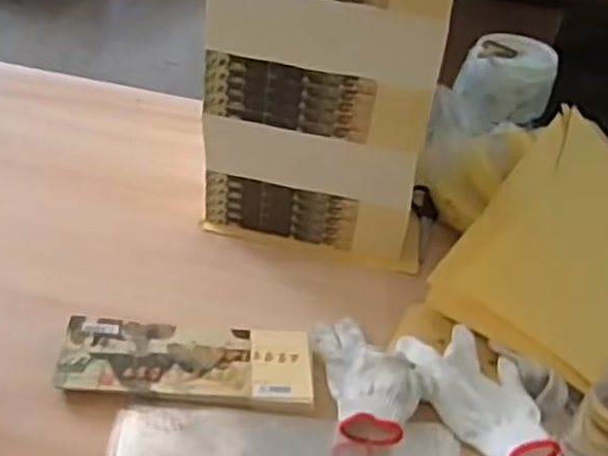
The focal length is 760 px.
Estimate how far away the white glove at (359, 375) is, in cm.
81.3
